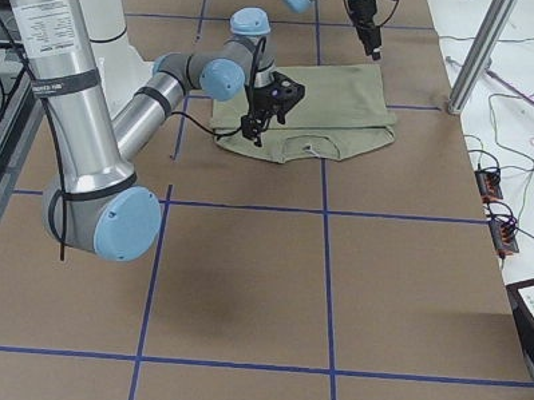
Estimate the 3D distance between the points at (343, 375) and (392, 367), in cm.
10.4
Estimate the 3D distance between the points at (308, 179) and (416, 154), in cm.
31.6
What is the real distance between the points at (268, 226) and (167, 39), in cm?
80.7
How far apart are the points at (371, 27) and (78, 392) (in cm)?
116.7
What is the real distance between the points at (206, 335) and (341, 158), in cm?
60.8
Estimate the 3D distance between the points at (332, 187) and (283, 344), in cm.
44.6
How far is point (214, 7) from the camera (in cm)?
174.7
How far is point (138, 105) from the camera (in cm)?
94.0
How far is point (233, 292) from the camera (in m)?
1.11
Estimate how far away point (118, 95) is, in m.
1.43
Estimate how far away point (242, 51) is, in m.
0.94
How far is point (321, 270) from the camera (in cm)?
113.7
